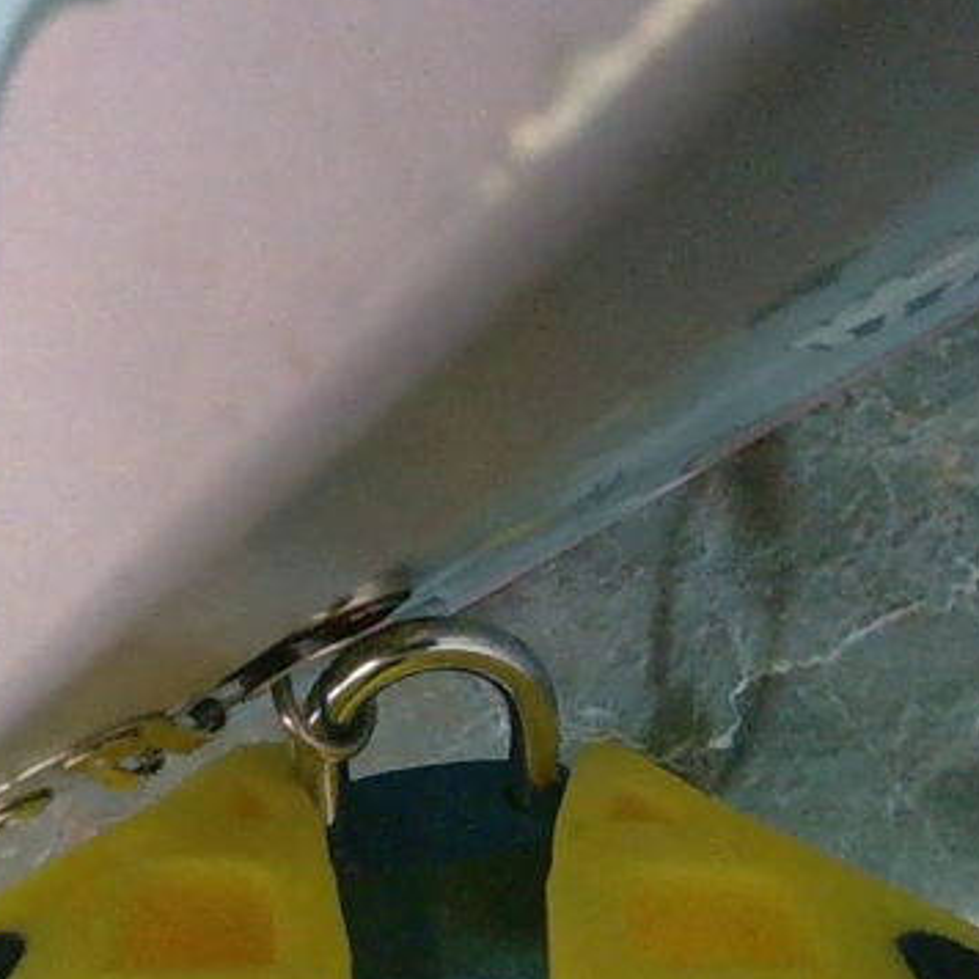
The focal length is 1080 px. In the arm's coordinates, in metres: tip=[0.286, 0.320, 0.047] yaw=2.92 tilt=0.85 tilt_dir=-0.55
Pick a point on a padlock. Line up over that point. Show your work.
Padlock: at (435, 928)
Going straight down, the gripper lands at: (668, 702)
Error right in the image: about 0.019 m (measured parallel to the ground, though from here the point appears left of the landing spot)
Error up in the image: about 0.010 m (measured parallel to the ground, though from here the point appears below the landing spot)
Image right, in the arm's axes = (cos(yaw), sin(yaw)) = (cos(2.92), sin(2.92)) = (-0.976, 0.220)
Image up, in the arm's axes = (-sin(yaw), cos(yaw)) = (-0.220, -0.976)
Move = error right * image right + error up * image up = 0.019 * (-0.976, 0.220) + 0.010 * (-0.220, -0.976) = (-0.021, -0.006) m
New position = tip + move = (0.286, 0.320) + (-0.021, -0.006) = (0.265, 0.314) m
Length of the move = sqrt((-0.021)^2 + (-0.006)^2) = 0.022 m
Already lined up (within 0.02 m)? 0.022 >= 0.02, so no
